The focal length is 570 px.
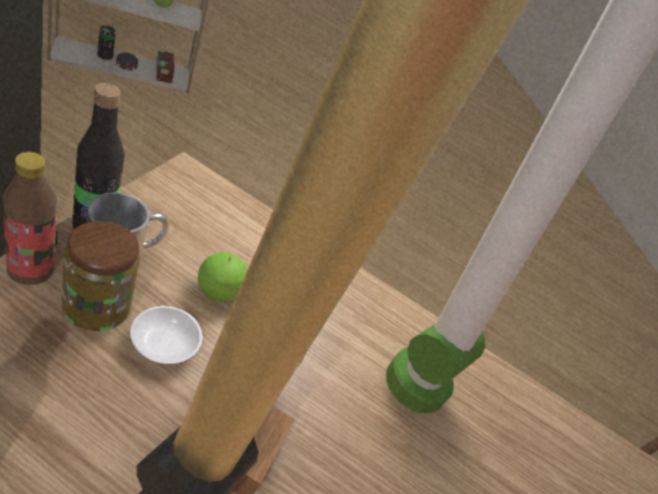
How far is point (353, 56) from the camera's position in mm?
212

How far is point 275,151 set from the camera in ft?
7.514

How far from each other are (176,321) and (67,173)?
125.0cm

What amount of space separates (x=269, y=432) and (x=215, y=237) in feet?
1.204

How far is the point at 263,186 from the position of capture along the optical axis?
6.882 ft

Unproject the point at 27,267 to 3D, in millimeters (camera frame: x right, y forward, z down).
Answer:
(-380, 698, 25)

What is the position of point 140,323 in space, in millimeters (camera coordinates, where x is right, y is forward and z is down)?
(-245, 724, 100)

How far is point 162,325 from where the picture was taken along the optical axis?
0.746 meters

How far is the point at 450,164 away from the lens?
8.984 ft

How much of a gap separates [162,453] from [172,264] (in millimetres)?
435

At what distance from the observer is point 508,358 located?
1914 millimetres

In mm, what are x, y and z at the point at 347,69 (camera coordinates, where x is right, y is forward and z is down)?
(7, 216, -67)

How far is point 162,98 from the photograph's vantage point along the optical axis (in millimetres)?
2268

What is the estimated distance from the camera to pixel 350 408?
0.769 meters

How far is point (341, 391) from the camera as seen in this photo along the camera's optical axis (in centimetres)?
78.3

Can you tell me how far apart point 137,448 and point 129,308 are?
185mm

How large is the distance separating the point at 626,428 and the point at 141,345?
174.8 centimetres

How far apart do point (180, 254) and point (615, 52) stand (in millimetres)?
614
